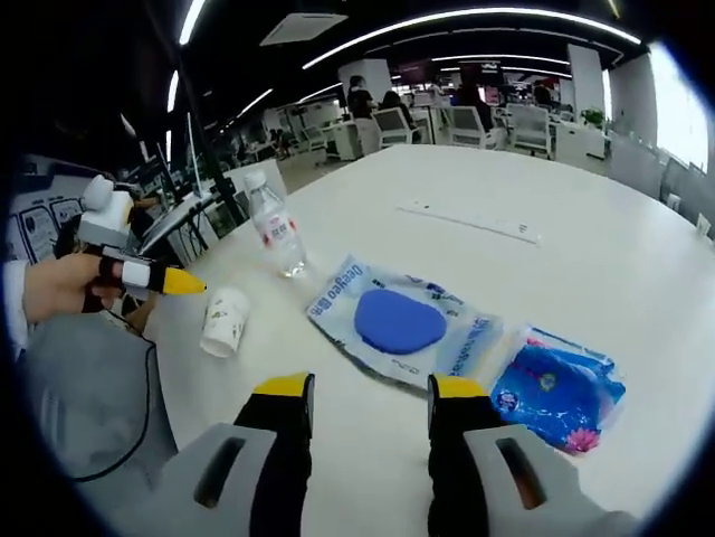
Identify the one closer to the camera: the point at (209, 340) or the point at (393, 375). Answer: The point at (393, 375)
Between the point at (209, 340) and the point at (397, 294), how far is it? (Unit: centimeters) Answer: 24 centimetres
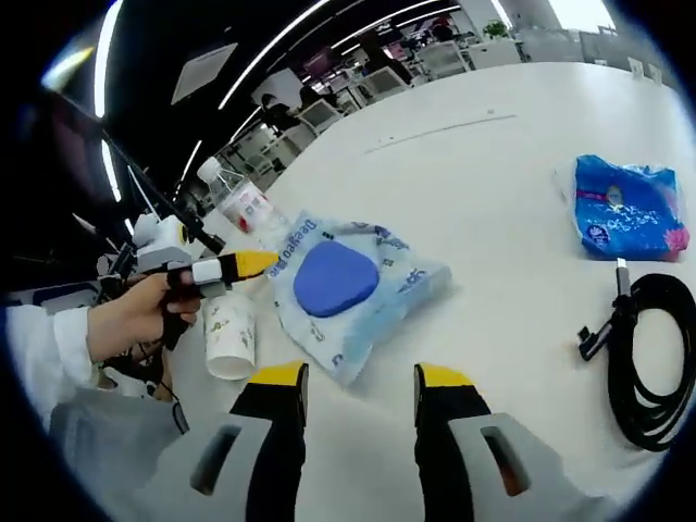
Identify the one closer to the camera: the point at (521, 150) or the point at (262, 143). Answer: The point at (521, 150)
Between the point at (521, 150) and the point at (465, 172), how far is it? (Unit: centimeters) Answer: 8 centimetres
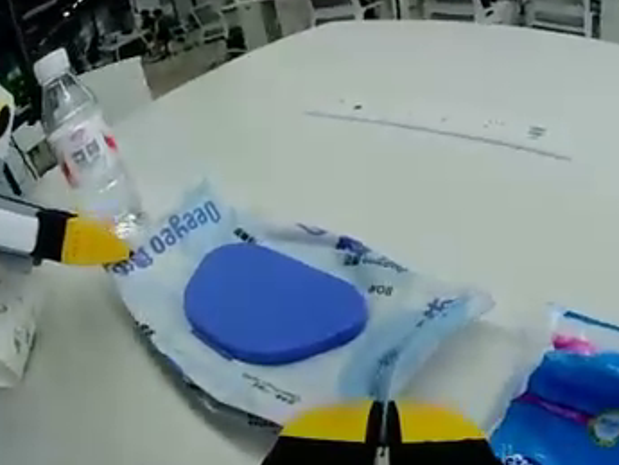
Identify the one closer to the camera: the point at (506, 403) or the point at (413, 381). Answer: The point at (506, 403)
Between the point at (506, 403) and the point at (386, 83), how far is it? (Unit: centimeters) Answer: 43 centimetres
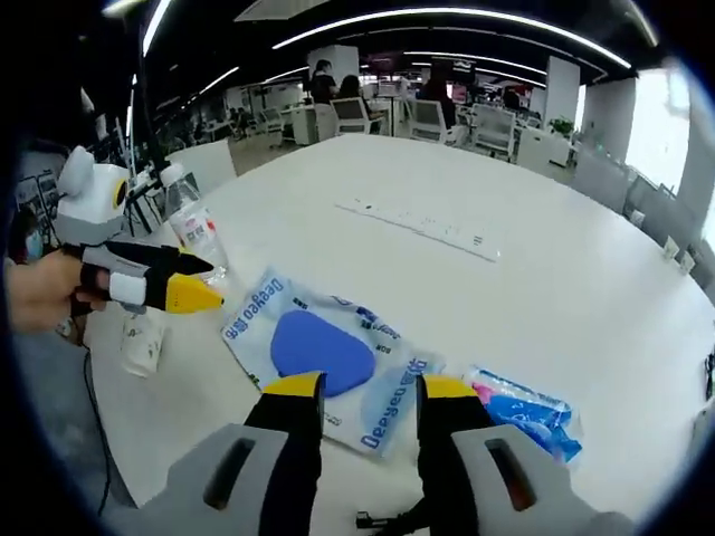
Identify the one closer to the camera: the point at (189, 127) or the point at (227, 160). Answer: The point at (227, 160)
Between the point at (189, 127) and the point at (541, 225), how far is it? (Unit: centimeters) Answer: 604 centimetres
